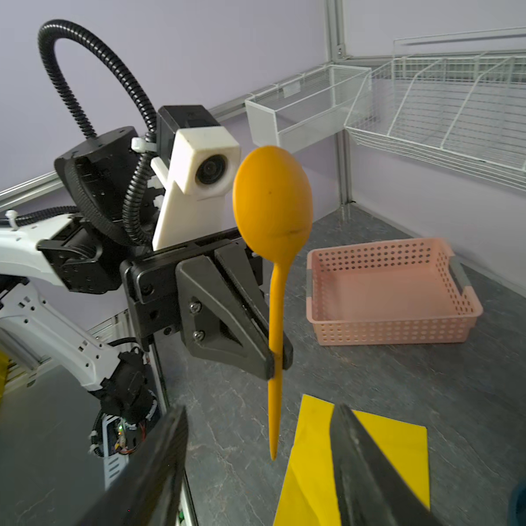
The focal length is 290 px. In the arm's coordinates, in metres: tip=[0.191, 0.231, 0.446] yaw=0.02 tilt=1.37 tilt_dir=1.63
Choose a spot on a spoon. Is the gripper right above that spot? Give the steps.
Spoon: pixel (271, 195)
Where the gripper would land: below the image
Error right in the image ≈ 0.016 m
Error up in the image ≈ 0.061 m
Image right, in the arm's axes = (cos(yaw), sin(yaw)) = (cos(0.02), sin(0.02)) = (1.000, 0.020)
Image up, in the arm's axes = (-sin(yaw), cos(yaw)) = (-0.020, 1.000)
Move = error right × image right + error up × image up = 0.016 × (1.000, 0.020) + 0.061 × (-0.020, 1.000) = (0.015, 0.061) m
Target = tip + move = (0.191, 0.231) + (0.015, 0.061) = (0.206, 0.292) m
Distance to move = √(0.015² + 0.061²) = 0.063 m
Lined up (within 0.02 m)? 0.063 ≥ 0.02, so no
